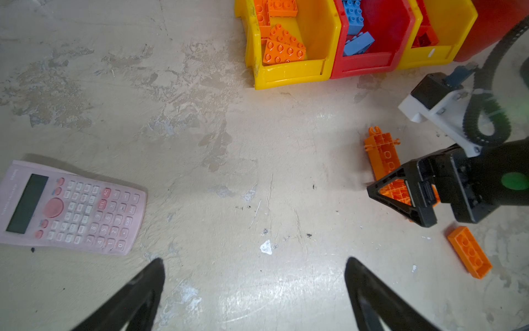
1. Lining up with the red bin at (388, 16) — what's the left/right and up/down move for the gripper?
right by 8.6 inches, up by 5.7 inches
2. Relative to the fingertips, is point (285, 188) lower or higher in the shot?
higher
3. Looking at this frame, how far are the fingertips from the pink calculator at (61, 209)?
10.0 inches
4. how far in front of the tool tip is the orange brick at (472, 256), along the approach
4.8 inches
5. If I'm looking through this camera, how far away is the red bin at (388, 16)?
11.5 inches
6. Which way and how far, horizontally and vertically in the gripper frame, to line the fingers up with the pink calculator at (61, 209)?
left by 8.7 inches, down by 2.3 inches
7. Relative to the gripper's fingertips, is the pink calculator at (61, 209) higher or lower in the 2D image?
higher
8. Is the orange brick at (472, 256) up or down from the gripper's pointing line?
down
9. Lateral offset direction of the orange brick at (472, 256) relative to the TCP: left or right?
right
